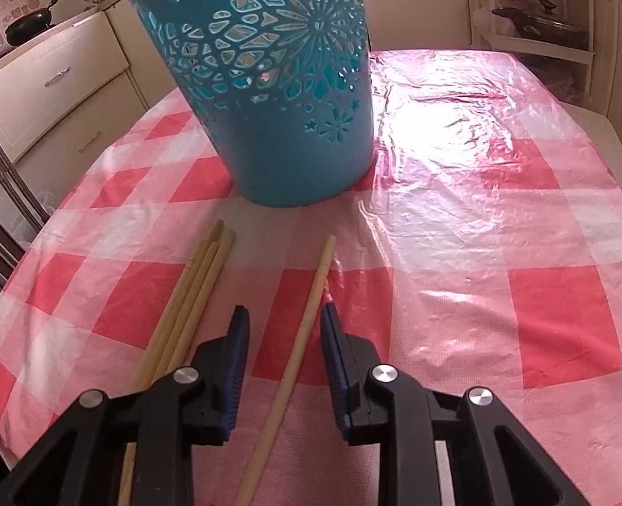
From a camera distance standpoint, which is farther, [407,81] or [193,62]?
[407,81]

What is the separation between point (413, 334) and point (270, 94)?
0.389 feet

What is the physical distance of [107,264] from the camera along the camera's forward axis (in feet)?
0.62

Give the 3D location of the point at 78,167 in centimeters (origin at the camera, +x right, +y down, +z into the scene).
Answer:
(-95.8, -34.6, 101.7)

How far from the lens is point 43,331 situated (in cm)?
15.8

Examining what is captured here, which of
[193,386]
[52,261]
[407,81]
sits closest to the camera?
[193,386]

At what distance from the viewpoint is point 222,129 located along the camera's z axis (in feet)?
0.49

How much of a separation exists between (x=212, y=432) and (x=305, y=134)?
0.13 meters

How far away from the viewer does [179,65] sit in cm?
12.1

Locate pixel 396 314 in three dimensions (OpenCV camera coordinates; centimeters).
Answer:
(3.6, 2.6, 12.8)

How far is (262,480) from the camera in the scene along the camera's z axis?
93 mm

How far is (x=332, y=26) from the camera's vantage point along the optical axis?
4.41 inches

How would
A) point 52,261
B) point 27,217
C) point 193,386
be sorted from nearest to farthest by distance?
1. point 193,386
2. point 52,261
3. point 27,217

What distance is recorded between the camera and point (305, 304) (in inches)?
5.59

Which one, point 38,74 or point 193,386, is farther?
point 38,74

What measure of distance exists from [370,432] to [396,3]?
44.97 inches

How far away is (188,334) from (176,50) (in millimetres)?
134

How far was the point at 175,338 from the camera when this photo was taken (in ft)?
0.46

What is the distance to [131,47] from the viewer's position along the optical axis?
1.05m

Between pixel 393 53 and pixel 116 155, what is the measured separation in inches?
14.24

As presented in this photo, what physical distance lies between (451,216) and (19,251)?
612 mm

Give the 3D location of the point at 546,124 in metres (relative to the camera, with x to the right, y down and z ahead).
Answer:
(0.192, -0.098, 0.186)
